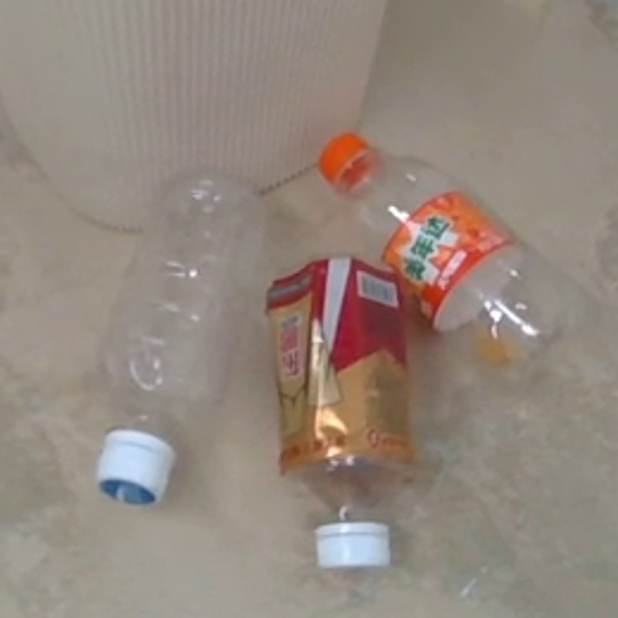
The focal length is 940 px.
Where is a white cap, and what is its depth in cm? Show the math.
Position in the image: (134, 462)
Edge pixels: (99, 456), (167, 478)
Size in pixels = √((167 − 99)² + (478 − 456)²) = 71 px
Real size ≈ 3.0 cm
Depth = focal length × real size ÷ size in pixels = 940 × 3.0 ÷ 71 = 39.7 cm
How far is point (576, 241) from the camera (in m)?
0.525
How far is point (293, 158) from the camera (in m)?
0.521
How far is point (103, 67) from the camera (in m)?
0.430
